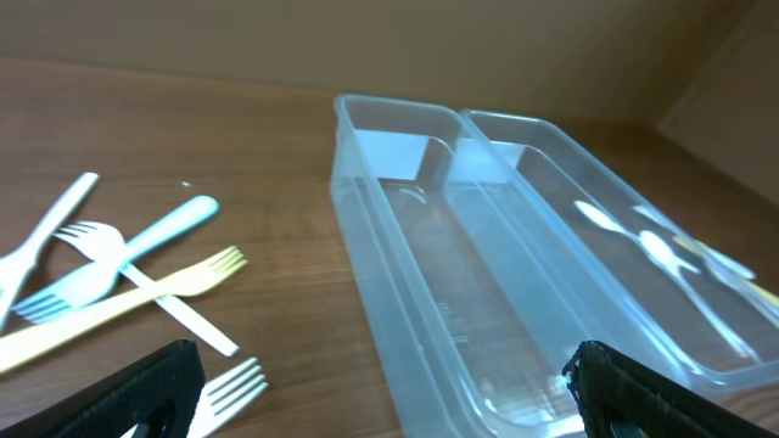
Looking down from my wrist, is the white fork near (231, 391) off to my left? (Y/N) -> Y
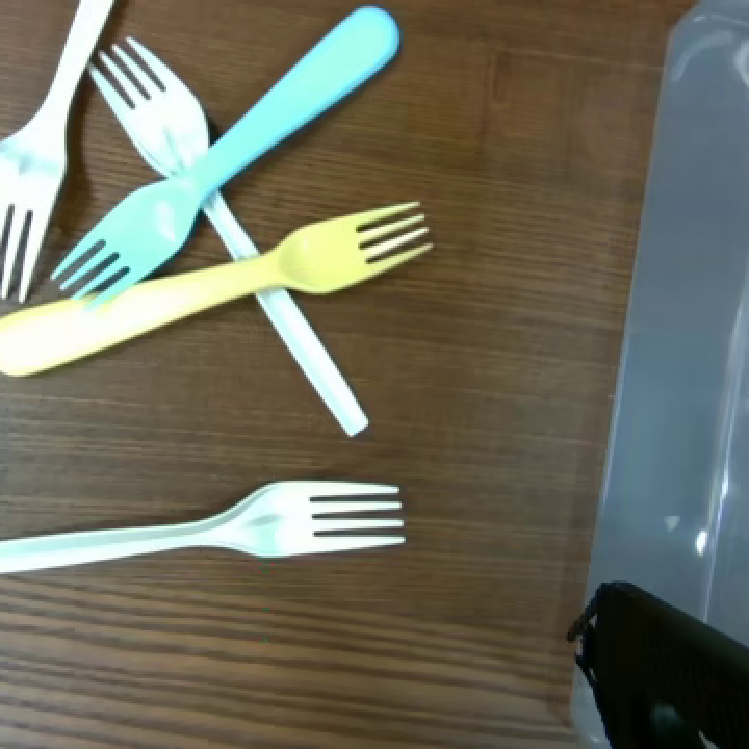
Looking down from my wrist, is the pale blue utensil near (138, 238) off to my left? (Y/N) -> Y
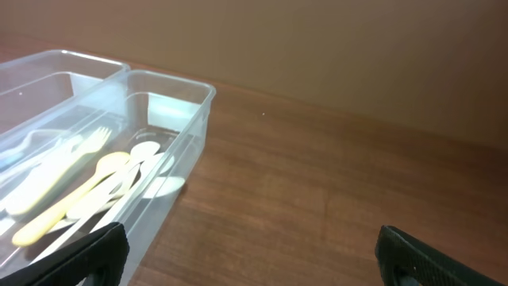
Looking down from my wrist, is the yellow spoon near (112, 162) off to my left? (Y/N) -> Y
